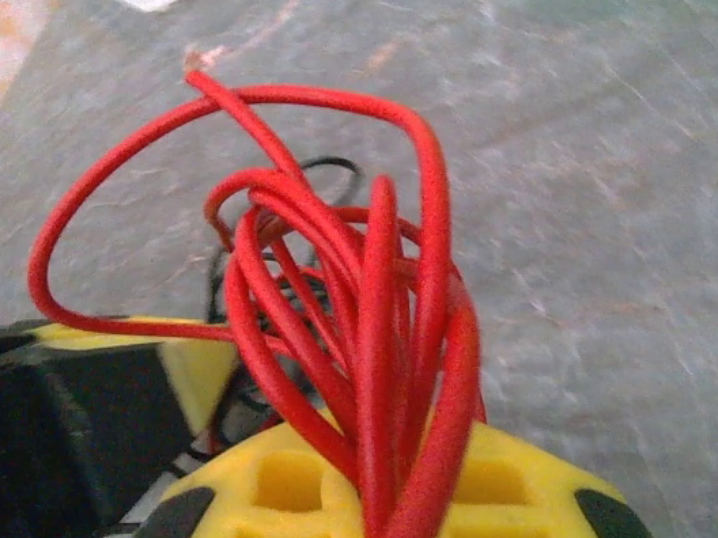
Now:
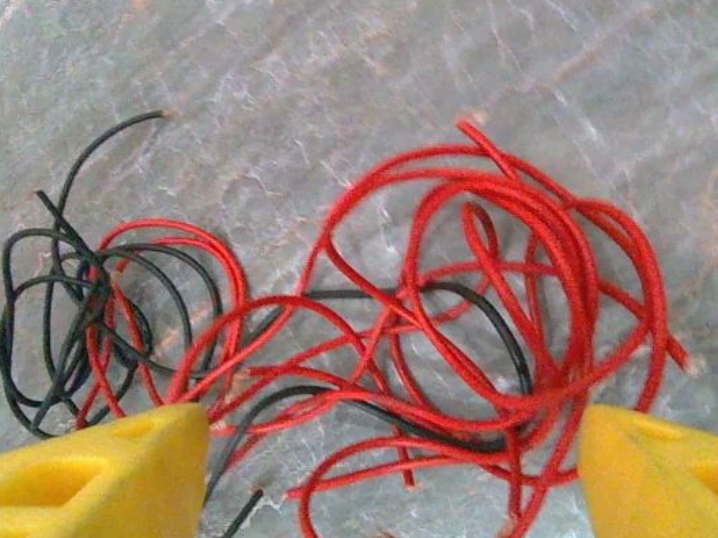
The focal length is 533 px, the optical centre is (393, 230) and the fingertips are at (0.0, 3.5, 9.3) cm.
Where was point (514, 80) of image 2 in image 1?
out of view
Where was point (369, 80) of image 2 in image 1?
[596, 206]
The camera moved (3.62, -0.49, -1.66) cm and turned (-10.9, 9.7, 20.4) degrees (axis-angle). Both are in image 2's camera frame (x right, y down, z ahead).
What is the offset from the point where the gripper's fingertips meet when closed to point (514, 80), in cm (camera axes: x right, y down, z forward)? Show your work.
Same point in image 1: out of view, so can't triangulate
Estimated depth ≈ 18.0 cm
Right of the camera = (x - centre x) · depth / focal length = (514 - 393) · 18.0 / 533 = 4.1 cm
Down from the camera = (y - centre y) · depth / focal length = (80 - 230) · 18.0 / 533 = -5.1 cm
Offset = (right, down, depth) - fingertips = (4.1, -5.1, 18.0) - (0.0, 3.5, 9.3) = (4.1, -8.6, 8.7) cm
Between the fingers? no
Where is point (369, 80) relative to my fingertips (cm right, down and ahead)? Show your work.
Same point in image 1: (596, 206)
Lens distortion: small
Corrected for the turn = (596, 206) rotated by (10.9, -9.7, -20.4) degrees = (467, 54)
Shift in x = 467 - 369 = 98 px
Pixels from centre = 467 - 393 = 74 px
Depth = (focal length · move right - pixels from centre · move ahead) / shift = (533 · 3.62 - 74 · (-1.66)) / 98 = (1929.46 - (-122.84)) / 98 = 2052.3 / 98 = 20.9 cm
Right of the camera = (x - centre x) · depth / focal length = (369 - 393) · 20.9 / 533 = -0.9 cm
Down from the camera = (y - centre y) · depth / focal length = (80 - 230) · 20.9 / 533 = -5.9 cm
Offset = (right, down, depth) - fingertips = (-0.9, -5.9, 20.9) - (0.0, 3.5, 9.3) = (-0.9, -9.4, 11.6) cm
Between the fingers? no
